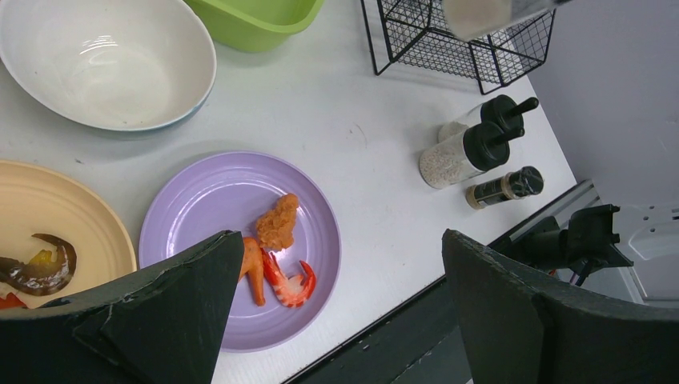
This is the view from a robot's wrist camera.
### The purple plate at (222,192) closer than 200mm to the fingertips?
no

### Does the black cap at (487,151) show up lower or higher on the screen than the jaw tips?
higher

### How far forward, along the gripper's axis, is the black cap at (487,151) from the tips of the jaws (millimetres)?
236mm

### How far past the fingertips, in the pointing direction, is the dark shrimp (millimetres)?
40mm

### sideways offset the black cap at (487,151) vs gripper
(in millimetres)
right by 176mm

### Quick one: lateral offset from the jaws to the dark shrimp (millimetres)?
left by 240mm

